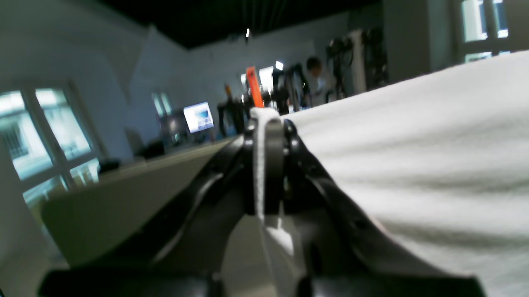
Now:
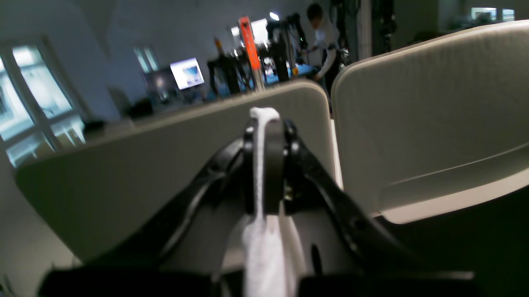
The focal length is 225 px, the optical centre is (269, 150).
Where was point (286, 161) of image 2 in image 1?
on the gripper
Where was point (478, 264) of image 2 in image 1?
out of view
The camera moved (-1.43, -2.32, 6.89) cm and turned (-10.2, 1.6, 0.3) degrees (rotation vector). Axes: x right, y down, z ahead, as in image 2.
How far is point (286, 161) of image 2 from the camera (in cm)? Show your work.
Same point in image 1: it moves with the camera, so can't triangulate
Estimated depth ≈ 9.8 cm
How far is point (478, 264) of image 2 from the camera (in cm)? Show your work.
Same point in image 1: out of view, so can't triangulate
Estimated depth ≈ 45.6 cm
